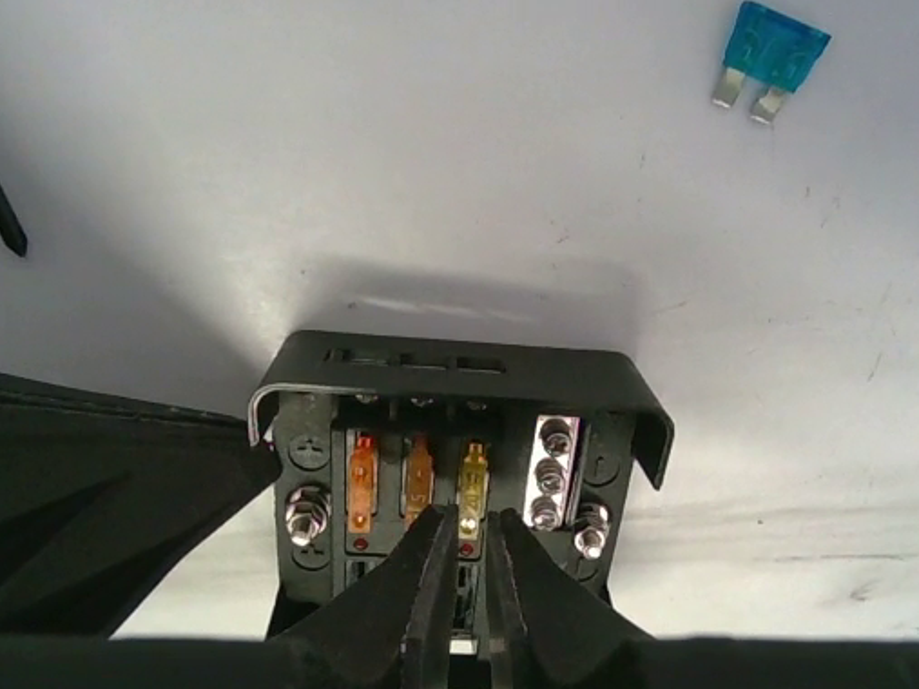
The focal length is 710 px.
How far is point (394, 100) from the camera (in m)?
0.142
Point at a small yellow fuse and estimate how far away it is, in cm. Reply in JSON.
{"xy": [472, 475], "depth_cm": 15.2}
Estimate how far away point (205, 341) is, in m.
0.165
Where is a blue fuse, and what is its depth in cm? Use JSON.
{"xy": [774, 49], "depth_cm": 14.0}
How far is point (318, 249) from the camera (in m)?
0.156
